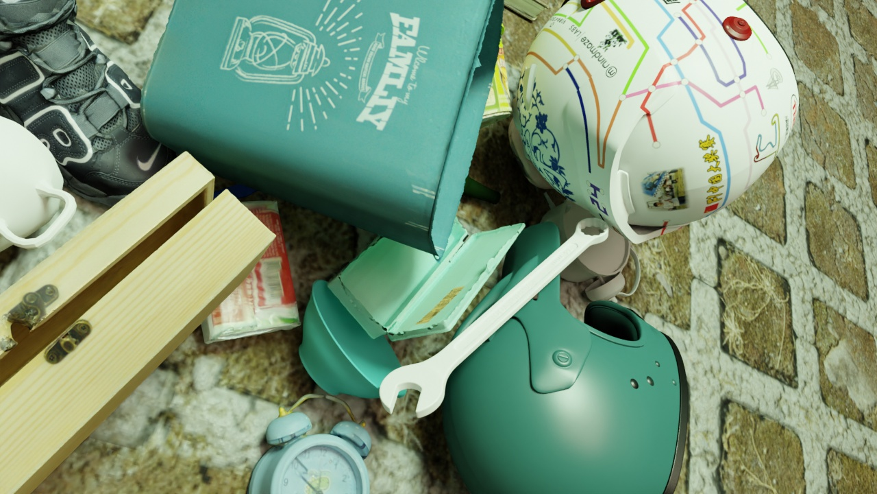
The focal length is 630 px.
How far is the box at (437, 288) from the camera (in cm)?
58.4
